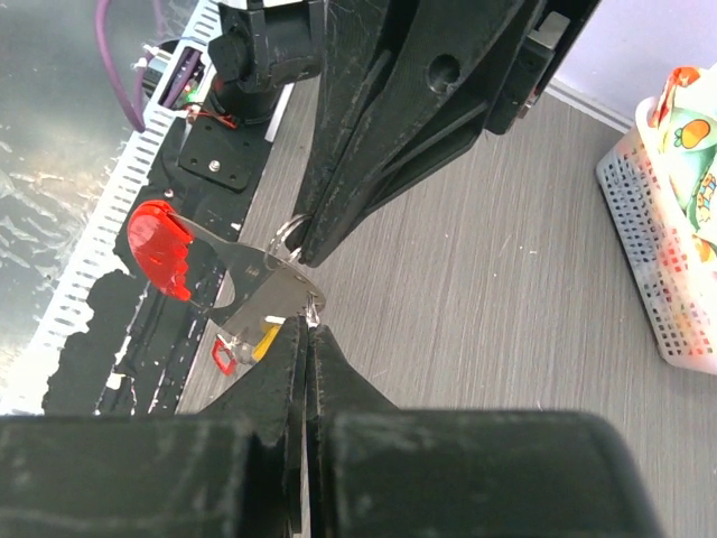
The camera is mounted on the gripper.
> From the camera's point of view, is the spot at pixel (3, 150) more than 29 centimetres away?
yep
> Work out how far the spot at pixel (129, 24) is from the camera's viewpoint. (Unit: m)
about 0.477 metres
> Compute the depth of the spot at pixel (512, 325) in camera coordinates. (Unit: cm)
about 56.3 centimetres
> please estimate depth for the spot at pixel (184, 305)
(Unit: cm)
about 42.6 centimetres
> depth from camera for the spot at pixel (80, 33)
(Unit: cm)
about 45.4 centimetres
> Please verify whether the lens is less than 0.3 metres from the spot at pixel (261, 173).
nope
